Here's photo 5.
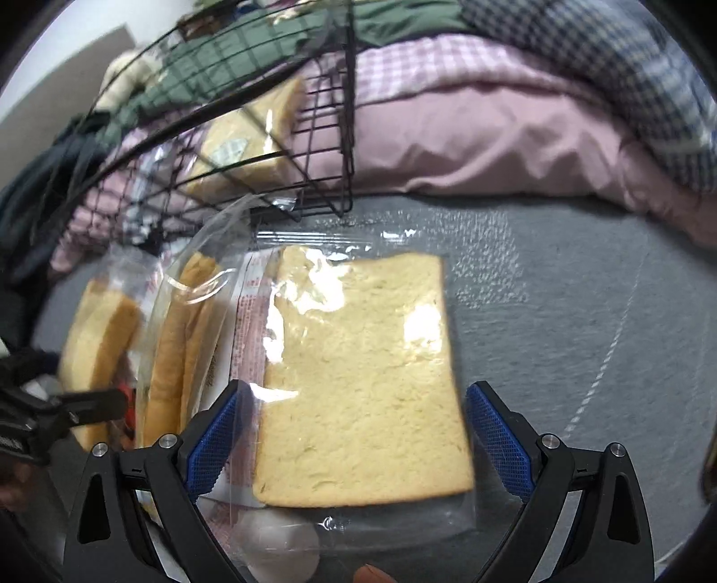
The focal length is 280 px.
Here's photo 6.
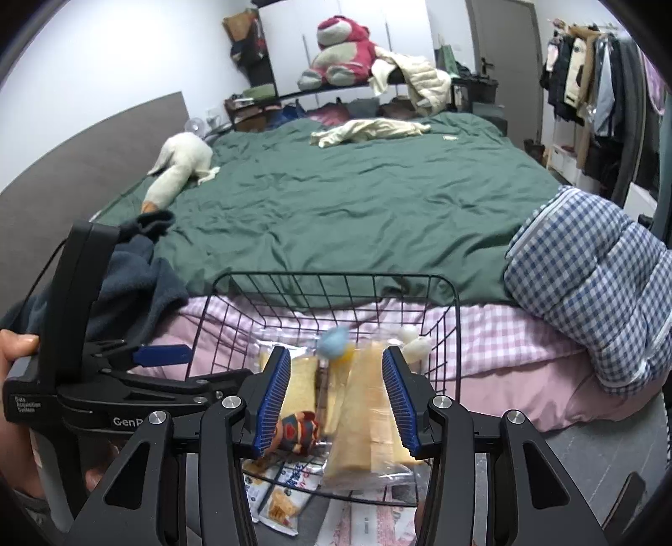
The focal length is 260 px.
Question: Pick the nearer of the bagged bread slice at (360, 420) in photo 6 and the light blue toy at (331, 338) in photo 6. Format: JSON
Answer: {"result": "bagged bread slice"}

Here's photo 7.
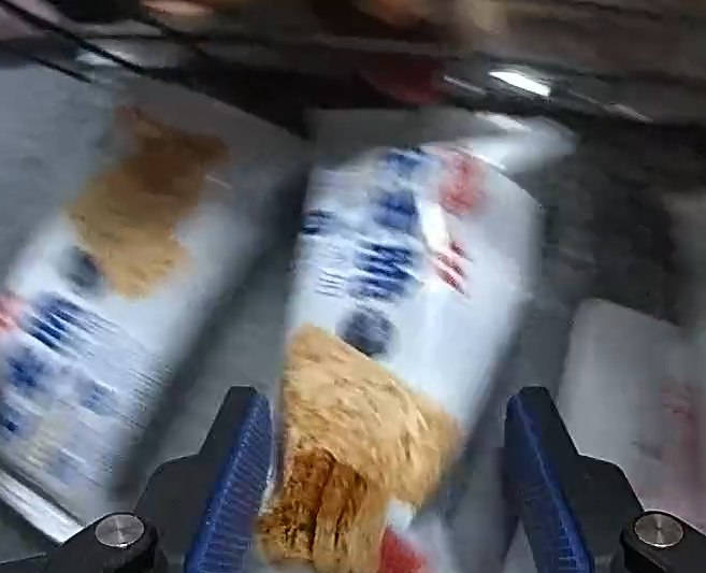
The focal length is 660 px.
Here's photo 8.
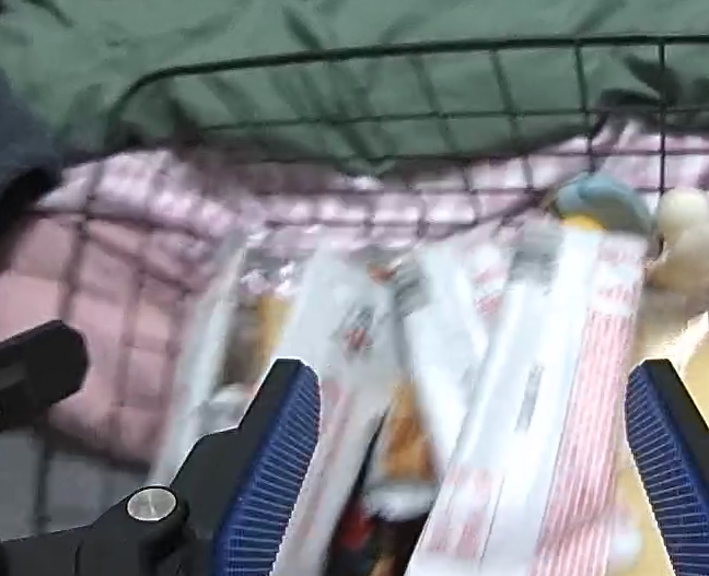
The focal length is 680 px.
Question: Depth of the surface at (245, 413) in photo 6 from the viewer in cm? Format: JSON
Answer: {"result_cm": 7.3}

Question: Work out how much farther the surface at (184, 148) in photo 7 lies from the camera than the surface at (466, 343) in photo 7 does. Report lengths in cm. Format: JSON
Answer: {"result_cm": 2.2}

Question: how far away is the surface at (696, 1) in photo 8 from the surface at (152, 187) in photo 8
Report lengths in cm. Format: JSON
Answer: {"result_cm": 34.0}

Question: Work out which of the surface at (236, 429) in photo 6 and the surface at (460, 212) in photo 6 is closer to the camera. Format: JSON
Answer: {"result": "surface at (236, 429) in photo 6"}

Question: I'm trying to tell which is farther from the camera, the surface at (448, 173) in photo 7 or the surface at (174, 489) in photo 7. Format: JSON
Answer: {"result": "surface at (448, 173) in photo 7"}

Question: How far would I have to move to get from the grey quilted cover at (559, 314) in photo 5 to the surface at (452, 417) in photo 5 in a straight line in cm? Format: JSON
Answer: {"result_cm": 8.7}

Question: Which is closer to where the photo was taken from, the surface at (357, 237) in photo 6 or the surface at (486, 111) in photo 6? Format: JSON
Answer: {"result": "surface at (357, 237) in photo 6"}

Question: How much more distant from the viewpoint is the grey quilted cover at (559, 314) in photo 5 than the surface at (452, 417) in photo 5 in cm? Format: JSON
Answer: {"result_cm": 2.6}

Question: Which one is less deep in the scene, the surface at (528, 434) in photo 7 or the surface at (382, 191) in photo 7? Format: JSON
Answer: {"result": "surface at (528, 434) in photo 7"}

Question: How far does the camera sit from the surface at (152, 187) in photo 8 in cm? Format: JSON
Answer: {"result_cm": 39.8}

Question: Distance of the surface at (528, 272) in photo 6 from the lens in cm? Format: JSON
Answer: {"result_cm": 28.0}

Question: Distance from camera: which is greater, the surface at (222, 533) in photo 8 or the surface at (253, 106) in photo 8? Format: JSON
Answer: {"result": "surface at (253, 106) in photo 8"}

